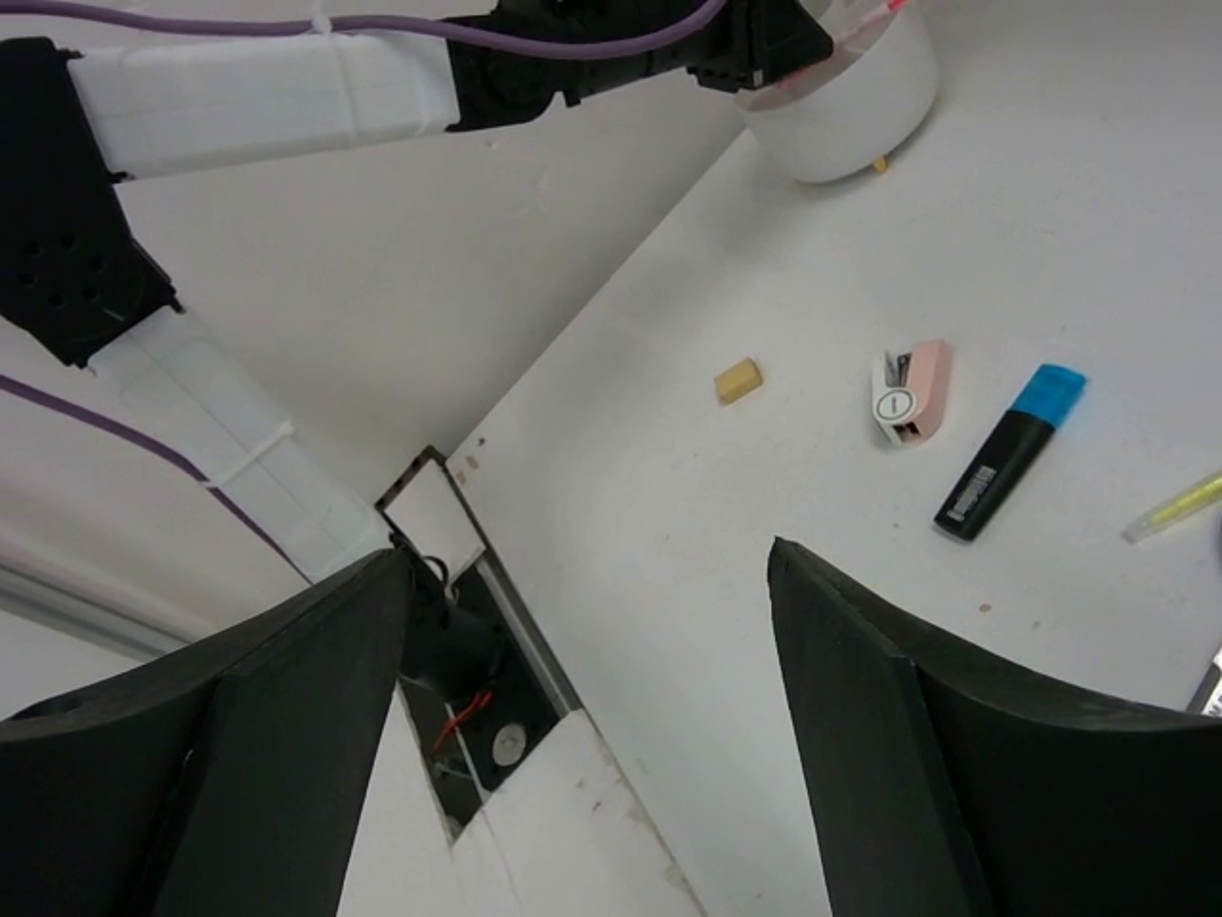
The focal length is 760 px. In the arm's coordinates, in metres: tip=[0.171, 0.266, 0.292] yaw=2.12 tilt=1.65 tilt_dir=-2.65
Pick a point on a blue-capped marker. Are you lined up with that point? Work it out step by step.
Blue-capped marker: at (1051, 396)
Going straight down, the gripper lands at: (1006, 893)
Gap right in the picture ≈ 0.108 m
Gap up in the picture ≈ 0.209 m
Picture right, in the arm's axes = (cos(yaw), sin(yaw)) = (cos(2.12), sin(2.12)) = (-0.522, 0.853)
Picture up, in the arm's axes = (-sin(yaw), cos(yaw)) = (-0.853, -0.522)
Move = gap right × picture right + gap up × picture up = 0.108 × (-0.522, 0.853) + 0.209 × (-0.853, -0.522) = (-0.235, -0.017) m
New position = tip + move = (0.171, 0.266) + (-0.235, -0.017) = (-0.064, 0.249) m
Length of the move = √((-0.235)² + (-0.017)²) = 0.236 m
Lined up (within 0.02 m)? 0.236 ≥ 0.02, so no
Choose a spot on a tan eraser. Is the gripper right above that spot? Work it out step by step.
Tan eraser: at (739, 381)
Going straight down, the gripper lands at: (1006, 893)
Gap right in the picture ≈ -0.058 m
Gap up in the picture ≈ 0.347 m
Picture right, in the arm's axes = (cos(yaw), sin(yaw)) = (cos(2.12), sin(2.12)) = (-0.522, 0.853)
Picture up, in the arm's axes = (-sin(yaw), cos(yaw)) = (-0.853, -0.522)
Move = gap right × picture right + gap up × picture up = -0.058 × (-0.522, 0.853) + 0.347 × (-0.853, -0.522) = (-0.266, -0.231) m
New position = tip + move = (0.171, 0.266) + (-0.266, -0.231) = (-0.095, 0.035) m
Length of the move = √((-0.266)² + (-0.231)²) = 0.352 m
Lined up (within 0.02 m)? 0.352 ≥ 0.02, so no
